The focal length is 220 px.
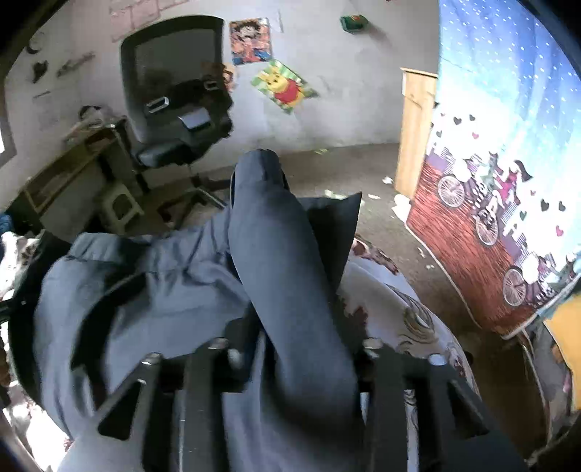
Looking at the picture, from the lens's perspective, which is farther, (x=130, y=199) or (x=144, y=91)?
(x=130, y=199)

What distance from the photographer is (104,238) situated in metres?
0.198

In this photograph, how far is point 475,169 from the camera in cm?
45.1

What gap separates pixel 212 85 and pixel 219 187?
64.1cm

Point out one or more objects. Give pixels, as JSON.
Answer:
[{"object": "blue patterned curtain", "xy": [508, 145]}, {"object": "wooden cabinet", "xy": [414, 131]}, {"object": "bed cover", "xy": [407, 320]}]

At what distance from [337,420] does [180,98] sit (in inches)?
38.98

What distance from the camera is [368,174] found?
1.405 metres

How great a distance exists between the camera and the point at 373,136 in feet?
5.662

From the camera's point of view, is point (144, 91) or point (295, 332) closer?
point (295, 332)

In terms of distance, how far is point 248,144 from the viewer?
1.559m

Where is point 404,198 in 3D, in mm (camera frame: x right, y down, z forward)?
(652, -284, 1193)

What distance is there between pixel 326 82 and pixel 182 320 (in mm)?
1774

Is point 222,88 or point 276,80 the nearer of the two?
point 222,88

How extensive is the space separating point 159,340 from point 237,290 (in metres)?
0.076

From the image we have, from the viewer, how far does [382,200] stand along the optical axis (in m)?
1.193

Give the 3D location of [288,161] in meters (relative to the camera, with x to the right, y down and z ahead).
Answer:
(-0.046, -0.644, 1.604)

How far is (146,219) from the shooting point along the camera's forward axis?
1.274m

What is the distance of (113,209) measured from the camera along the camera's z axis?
3.723ft
